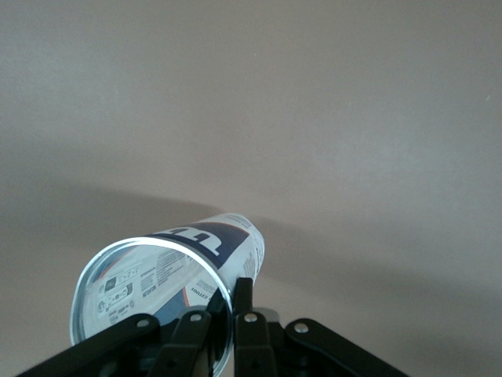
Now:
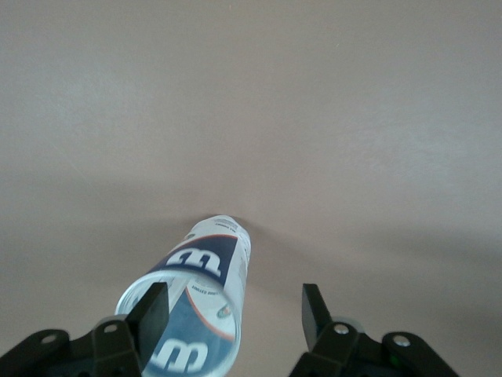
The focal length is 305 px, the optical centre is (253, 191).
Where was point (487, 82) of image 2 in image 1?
[469, 152]
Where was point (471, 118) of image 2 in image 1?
[454, 181]
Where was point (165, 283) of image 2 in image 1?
on the gripper
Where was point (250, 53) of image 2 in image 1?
[270, 101]
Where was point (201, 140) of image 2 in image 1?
[214, 177]
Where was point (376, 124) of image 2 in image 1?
[376, 179]
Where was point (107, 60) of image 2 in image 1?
[126, 90]
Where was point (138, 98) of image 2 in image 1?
[155, 131]
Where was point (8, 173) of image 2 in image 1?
[7, 192]
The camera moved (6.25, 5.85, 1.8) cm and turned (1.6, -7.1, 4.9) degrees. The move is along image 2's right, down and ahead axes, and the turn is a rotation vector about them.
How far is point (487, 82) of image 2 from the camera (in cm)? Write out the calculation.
In image 1: (469, 152)
Lens distortion: small
Without the rotation = (469, 152) rotated by (-1.6, 7.1, -4.9) degrees = (526, 135)
Shift in y = 135 - 82 = 53 px
Pixels from centre = 135 - 191 = -56 px
Depth = (focal length * move down - pixels from centre * move ahead) / shift = (305 * 5.85 - (-56) * 1.8) / 53 = (1784.25 - (-100.8)) / 53 = 1885.05 / 53 = 35.6 cm
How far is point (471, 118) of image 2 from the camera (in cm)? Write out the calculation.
In image 1: (454, 181)
Lens distortion: small
Without the rotation = (454, 181) rotated by (-1.6, 7.1, -4.9) degrees = (512, 168)
Shift in y = 168 - 118 = 50 px
Pixels from centre = 168 - 191 = -23 px
Depth = (focal length * move down - pixels from centre * move ahead) / shift = (305 * 5.85 - (-23) * 1.8) / 50 = (1784.25 - (-41.4)) / 50 = 1825.65 / 50 = 36.5 cm
